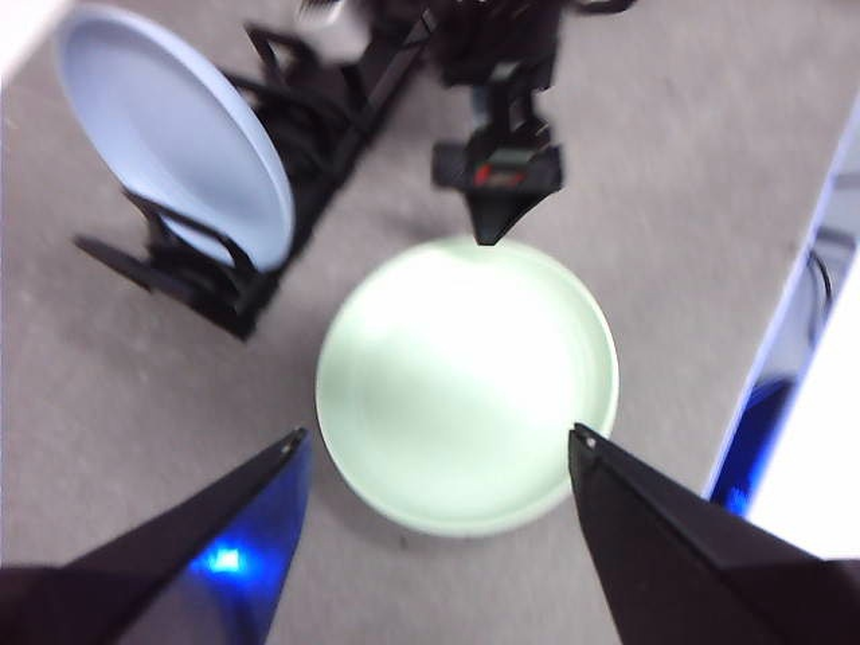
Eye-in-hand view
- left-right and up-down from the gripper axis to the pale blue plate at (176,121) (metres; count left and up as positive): +0.187, +0.054
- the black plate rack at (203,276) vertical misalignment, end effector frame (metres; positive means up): -0.062
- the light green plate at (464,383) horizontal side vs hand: right
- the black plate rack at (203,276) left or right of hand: left
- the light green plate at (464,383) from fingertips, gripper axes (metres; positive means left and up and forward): -0.017, -0.115, +0.265
